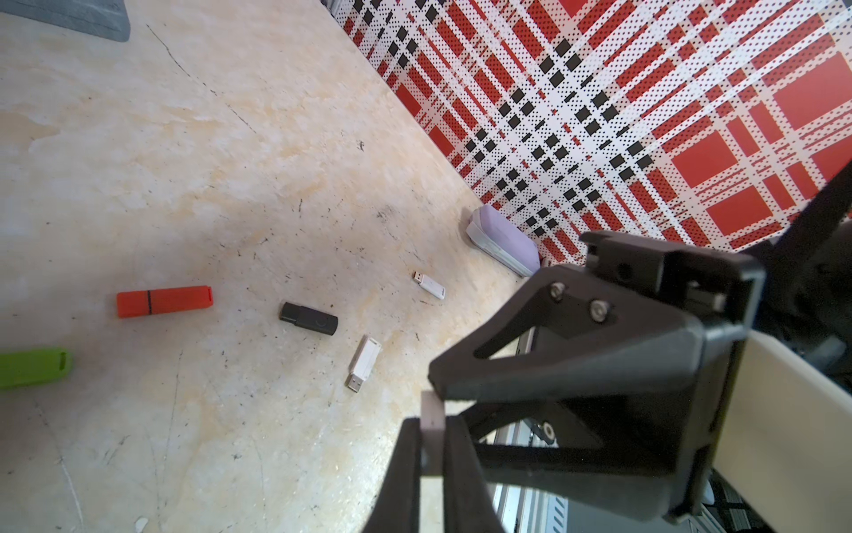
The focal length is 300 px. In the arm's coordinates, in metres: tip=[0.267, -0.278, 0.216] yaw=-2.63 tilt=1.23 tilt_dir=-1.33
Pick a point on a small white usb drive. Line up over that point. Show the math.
Small white usb drive: at (431, 403)
Going straight down, the gripper lands at: (262, 481)
Offset right in the picture ≈ -0.001 m
Offset up in the picture ≈ 0.008 m
Picture right, in the arm's axes = (cos(yaw), sin(yaw)) = (cos(-2.63), sin(-2.63)) = (-0.872, -0.490)
Picture up, in the arm's axes = (-sin(yaw), cos(yaw)) = (0.490, -0.872)
Move = offset right × picture right + offset up × picture up = -0.001 × (-0.872, -0.490) + 0.008 × (0.490, -0.872) = (0.005, -0.006) m
New position = tip + move = (0.267, -0.278) + (0.005, -0.006) = (0.272, -0.284) m
Distance to move = √(0.005² + (-0.006)²) = 0.008 m
Lined up already (within 0.02 m)? 0.008 < 0.02, so yes
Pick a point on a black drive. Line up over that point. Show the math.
Black drive: at (309, 317)
Going straight down, the gripper lands at: (262, 481)
Offset right in the picture ≈ -0.001 m
Offset up in the picture ≈ 0.123 m
Picture right, in the arm's axes = (cos(yaw), sin(yaw)) = (cos(-2.63), sin(-2.63)) = (-0.872, -0.490)
Picture up, in the arm's axes = (-sin(yaw), cos(yaw)) = (0.490, -0.872)
Move = offset right × picture right + offset up × picture up = -0.001 × (-0.872, -0.490) + 0.123 × (0.490, -0.872) = (0.061, -0.107) m
New position = tip + move = (0.267, -0.278) + (0.061, -0.107) = (0.328, -0.385) m
Distance to move = √(0.061² + (-0.107)²) = 0.123 m
Lined up already (within 0.02 m)? 0.123 ≥ 0.02, so no
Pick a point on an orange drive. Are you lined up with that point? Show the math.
Orange drive: at (163, 300)
Going straight down, the gripper lands at: (262, 481)
Offset right in the picture ≈ -0.107 m
Offset up in the picture ≈ 0.101 m
Picture right, in the arm's axes = (cos(yaw), sin(yaw)) = (cos(-2.63), sin(-2.63)) = (-0.872, -0.490)
Picture up, in the arm's axes = (-sin(yaw), cos(yaw)) = (0.490, -0.872)
Move = offset right × picture right + offset up × picture up = -0.107 × (-0.872, -0.490) + 0.101 × (0.490, -0.872) = (0.143, -0.036) m
New position = tip + move = (0.267, -0.278) + (0.143, -0.036) = (0.410, -0.314) m
Distance to move = √(0.143² + (-0.036)²) = 0.147 m
Lined up (within 0.02 m)? 0.147 ≥ 0.02, so no
